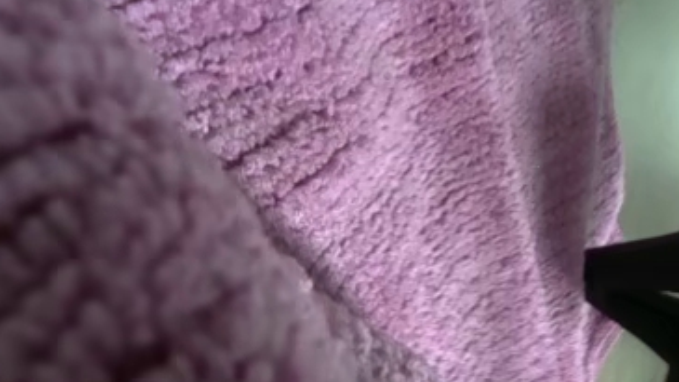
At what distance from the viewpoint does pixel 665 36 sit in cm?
36.4

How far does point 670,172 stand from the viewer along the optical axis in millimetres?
428

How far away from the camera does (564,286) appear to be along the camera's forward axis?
197mm

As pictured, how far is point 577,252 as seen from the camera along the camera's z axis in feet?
0.673

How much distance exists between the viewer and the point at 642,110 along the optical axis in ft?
1.076

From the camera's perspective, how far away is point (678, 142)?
0.448 meters

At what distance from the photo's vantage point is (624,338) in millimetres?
351

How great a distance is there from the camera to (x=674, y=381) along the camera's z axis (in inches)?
20.81

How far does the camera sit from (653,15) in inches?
13.07
